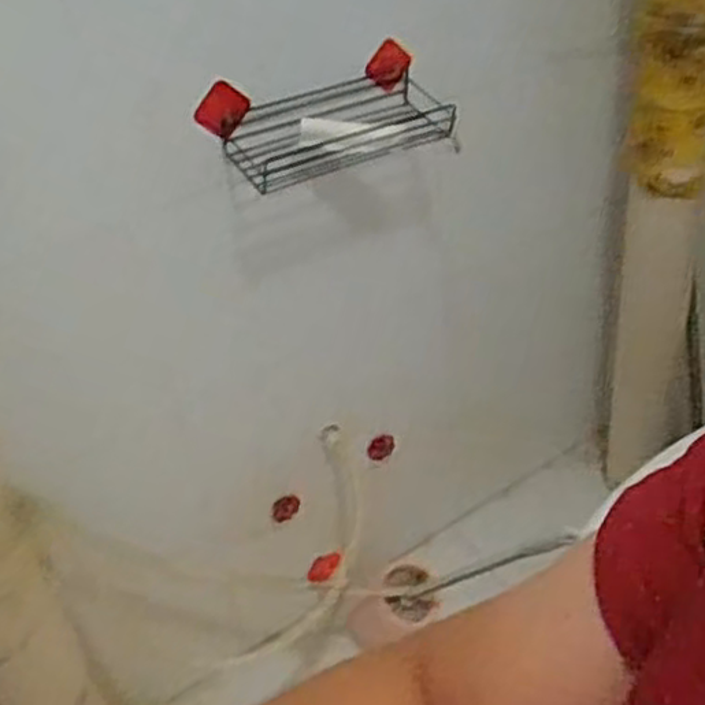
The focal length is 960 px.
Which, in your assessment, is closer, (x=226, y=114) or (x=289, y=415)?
(x=226, y=114)

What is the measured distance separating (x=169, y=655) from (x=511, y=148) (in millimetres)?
975

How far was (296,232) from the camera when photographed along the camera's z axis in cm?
133.8

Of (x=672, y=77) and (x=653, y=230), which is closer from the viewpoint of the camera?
(x=672, y=77)

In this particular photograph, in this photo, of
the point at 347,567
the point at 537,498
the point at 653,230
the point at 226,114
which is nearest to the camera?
the point at 226,114

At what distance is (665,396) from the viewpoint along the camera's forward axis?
74.24 inches

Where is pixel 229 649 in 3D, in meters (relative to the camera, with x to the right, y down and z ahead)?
(-0.202, 0.487, 1.644)

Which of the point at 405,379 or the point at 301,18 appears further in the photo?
the point at 405,379

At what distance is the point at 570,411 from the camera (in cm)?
185.9

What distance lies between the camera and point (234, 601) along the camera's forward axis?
64.24 inches

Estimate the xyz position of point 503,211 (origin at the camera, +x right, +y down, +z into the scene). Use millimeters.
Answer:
(232, -217, 1456)

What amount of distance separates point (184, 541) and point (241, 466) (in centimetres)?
15.0

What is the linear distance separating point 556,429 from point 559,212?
1.733 ft

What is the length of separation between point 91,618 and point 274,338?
1.725ft

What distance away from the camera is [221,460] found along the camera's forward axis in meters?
1.548

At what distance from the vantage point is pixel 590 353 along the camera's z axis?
1780 millimetres

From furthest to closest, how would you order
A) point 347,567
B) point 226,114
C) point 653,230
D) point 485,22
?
point 653,230 > point 347,567 > point 485,22 > point 226,114

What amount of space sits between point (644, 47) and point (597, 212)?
298mm

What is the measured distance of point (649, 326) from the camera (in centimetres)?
176.4

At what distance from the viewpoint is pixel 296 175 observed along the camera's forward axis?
1.227m

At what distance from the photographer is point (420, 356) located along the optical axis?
1614mm

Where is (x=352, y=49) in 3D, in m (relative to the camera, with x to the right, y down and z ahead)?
(0.000, -0.419, 1.298)

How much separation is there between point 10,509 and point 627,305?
1095mm
